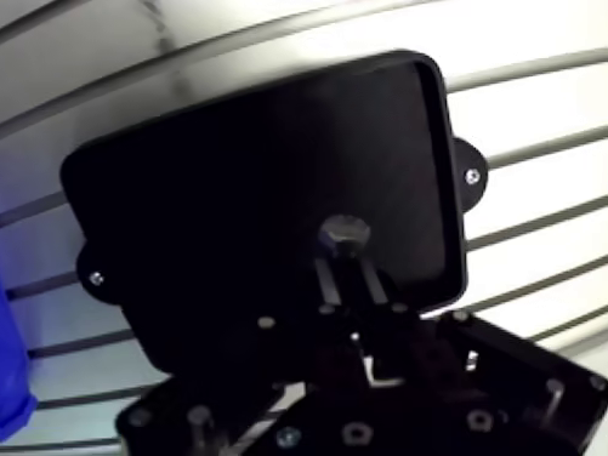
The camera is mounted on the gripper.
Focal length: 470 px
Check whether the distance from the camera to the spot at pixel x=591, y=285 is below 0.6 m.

Yes.

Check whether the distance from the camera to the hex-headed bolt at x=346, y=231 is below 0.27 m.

Yes.

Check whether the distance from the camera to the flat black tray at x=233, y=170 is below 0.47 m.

Yes.

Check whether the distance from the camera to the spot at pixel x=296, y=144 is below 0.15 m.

No.

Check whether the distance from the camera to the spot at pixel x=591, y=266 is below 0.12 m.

No.

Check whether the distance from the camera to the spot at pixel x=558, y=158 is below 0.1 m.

No.

